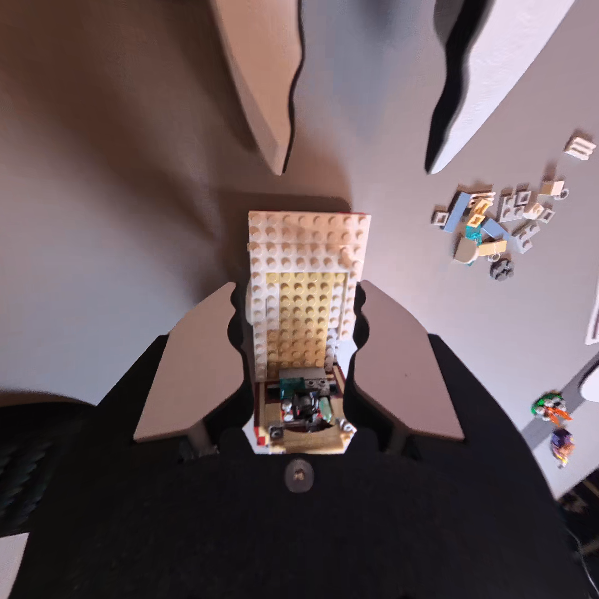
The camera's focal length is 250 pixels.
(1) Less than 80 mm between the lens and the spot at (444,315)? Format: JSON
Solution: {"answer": false}
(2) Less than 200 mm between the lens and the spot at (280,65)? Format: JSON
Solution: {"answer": true}
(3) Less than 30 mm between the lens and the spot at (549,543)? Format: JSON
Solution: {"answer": false}
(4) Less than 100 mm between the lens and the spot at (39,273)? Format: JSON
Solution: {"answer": false}
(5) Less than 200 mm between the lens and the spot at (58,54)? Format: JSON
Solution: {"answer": true}
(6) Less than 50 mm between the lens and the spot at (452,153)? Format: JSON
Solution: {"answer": false}
